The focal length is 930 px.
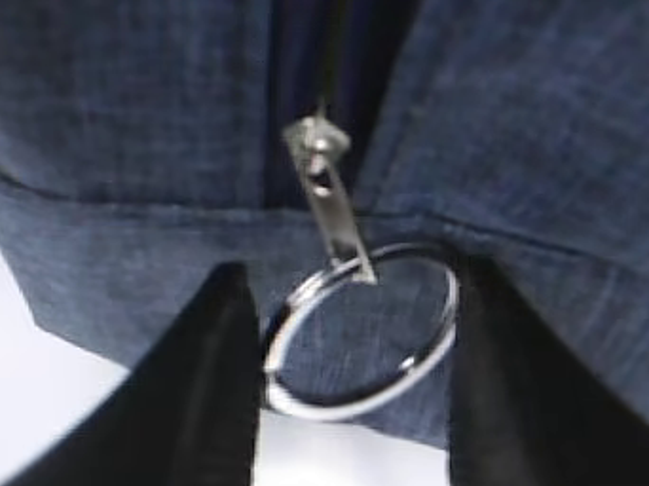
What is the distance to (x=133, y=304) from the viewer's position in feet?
0.471

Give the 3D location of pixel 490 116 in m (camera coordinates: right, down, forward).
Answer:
(0.016, -0.012, 0.087)

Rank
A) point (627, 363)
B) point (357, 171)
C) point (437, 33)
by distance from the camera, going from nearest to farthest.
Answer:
point (437, 33), point (357, 171), point (627, 363)

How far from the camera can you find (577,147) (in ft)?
0.287

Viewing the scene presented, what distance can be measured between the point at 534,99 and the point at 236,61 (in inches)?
1.17

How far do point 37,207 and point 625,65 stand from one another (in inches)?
2.98

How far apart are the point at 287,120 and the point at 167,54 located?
1.5cm

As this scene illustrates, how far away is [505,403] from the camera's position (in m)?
0.087

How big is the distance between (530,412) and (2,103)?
0.204 ft

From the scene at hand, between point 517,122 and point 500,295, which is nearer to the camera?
point 517,122

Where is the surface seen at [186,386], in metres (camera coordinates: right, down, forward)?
(-0.013, 0.013, 0.091)

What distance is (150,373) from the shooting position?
0.094 m

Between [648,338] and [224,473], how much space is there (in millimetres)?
59

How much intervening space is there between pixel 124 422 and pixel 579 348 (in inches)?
2.64

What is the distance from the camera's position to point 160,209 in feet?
0.387

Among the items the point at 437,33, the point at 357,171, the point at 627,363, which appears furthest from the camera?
the point at 627,363

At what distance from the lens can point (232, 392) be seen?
100 mm

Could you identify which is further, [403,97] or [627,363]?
[627,363]

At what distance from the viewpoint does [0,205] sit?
0.394 ft

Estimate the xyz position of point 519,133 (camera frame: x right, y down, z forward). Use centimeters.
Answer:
(1.9, -1.0, 8.8)

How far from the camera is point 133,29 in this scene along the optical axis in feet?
0.292

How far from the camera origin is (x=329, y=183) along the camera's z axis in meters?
0.105

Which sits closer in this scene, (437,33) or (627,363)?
(437,33)
